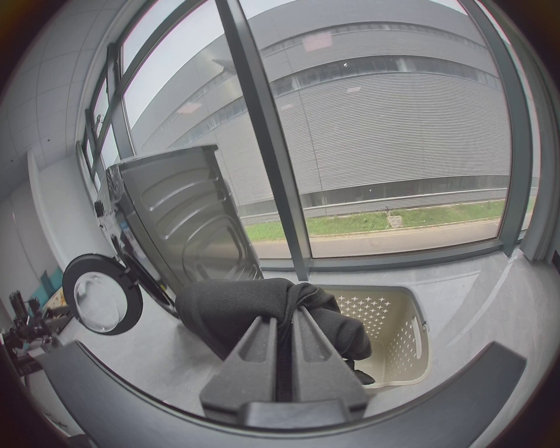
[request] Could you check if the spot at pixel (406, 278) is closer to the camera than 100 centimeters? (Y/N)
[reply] Y
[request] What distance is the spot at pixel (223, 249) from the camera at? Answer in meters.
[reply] 0.53 meters
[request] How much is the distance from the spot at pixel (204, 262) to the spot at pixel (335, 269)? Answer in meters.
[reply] 0.73 meters
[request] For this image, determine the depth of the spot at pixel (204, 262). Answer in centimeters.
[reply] 44 centimeters
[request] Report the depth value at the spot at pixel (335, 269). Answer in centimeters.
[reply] 86 centimeters
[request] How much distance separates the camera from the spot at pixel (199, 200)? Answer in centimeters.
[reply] 45 centimeters
